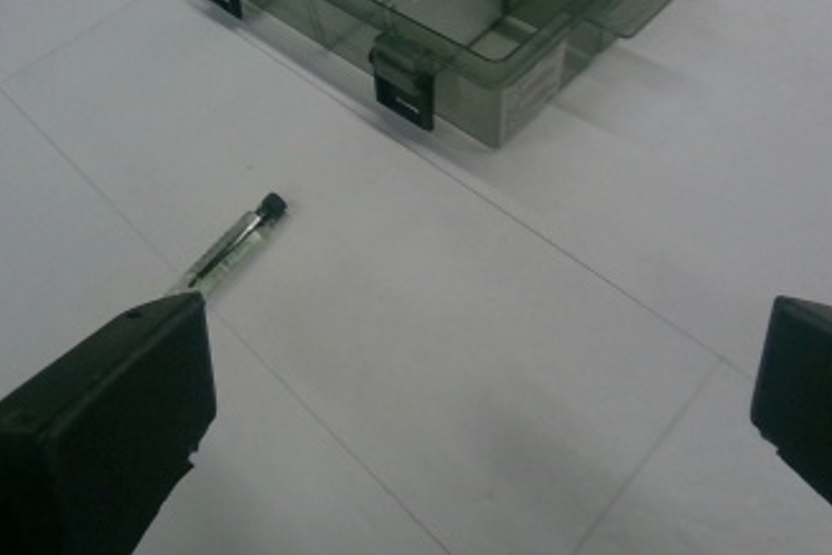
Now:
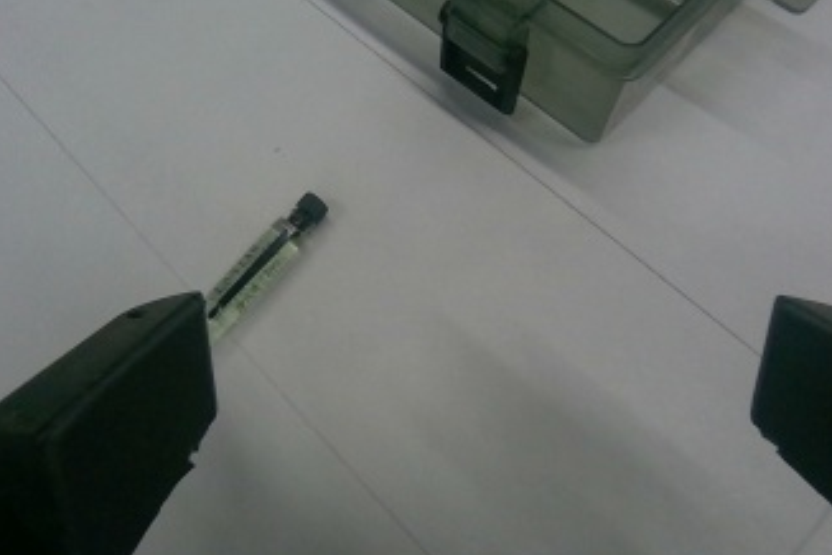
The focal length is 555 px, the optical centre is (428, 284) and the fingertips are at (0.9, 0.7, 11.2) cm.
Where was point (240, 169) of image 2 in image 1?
[220, 182]
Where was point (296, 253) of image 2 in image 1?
[260, 239]
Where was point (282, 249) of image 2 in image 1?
[249, 237]
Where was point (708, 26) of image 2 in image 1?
[580, 58]
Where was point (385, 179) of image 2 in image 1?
[334, 184]
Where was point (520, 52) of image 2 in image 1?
[427, 78]
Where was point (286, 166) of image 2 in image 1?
[256, 179]
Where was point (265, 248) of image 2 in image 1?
[236, 235]
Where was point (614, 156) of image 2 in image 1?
[515, 158]
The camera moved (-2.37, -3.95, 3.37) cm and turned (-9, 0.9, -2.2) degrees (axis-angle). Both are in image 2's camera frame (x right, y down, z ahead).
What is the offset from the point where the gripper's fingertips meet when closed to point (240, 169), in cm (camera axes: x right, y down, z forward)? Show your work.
Same point in image 1: (220, 182)
Lens distortion: small
With the camera's turn undone = (220, 182) rotated by (9, -0.9, 2.2) degrees = (207, 79)
Shift in y = 79 - 169 = -90 px
Pixels from centre = 79 - 284 = -205 px
Depth = (focal length * move down - pixels from centre * move ahead) / shift = (555 * (-3.95) - (-205) * 3.37) / (-90) = (-2192.25 - (-690.85)) / (-90) = -1501.4 / (-90) = 16.7 cm
Right of the camera = (x - centre x) * depth / focal length = (240 - 428) * 16.7 / 555 = -5.7 cm
Down from the camera = (y - centre y) * depth / focal length = (169 - 284) * 16.7 / 555 = -3.5 cm
Offset = (right, down, depth) - fingertips = (-5.7, -3.5, 16.7) - (0.9, 0.7, 11.2) = (-6.6, -4.2, 5.5) cm
Would the fingertips close on that exact spot? no
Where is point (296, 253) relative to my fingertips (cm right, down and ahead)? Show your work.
Same point in image 1: (260, 239)
Lens distortion: small
With the camera's turn undone = (260, 239) rotated by (9, -0.9, 2.2) degrees = (249, 142)
Shift in y = 142 - 253 = -111 px
Pixels from centre = 142 - 284 = -142 px
Depth = (focal length * move down - pixels from centre * move ahead) / shift = (555 * (-3.95) - (-142) * 3.37) / (-111) = (-2192.25 - (-478.54)) / (-111) = -1713.71 / (-111) = 15.4 cm
Right of the camera = (x - centre x) * depth / focal length = (296 - 428) * 15.4 / 555 = -3.7 cm
Down from the camera = (y - centre y) * depth / focal length = (253 - 284) * 15.4 / 555 = -0.9 cm
Offset = (right, down, depth) - fingertips = (-3.7, -0.9, 15.4) - (0.9, 0.7, 11.2) = (-4.6, -1.6, 4.2) cm
Would the fingertips close on that exact spot? no
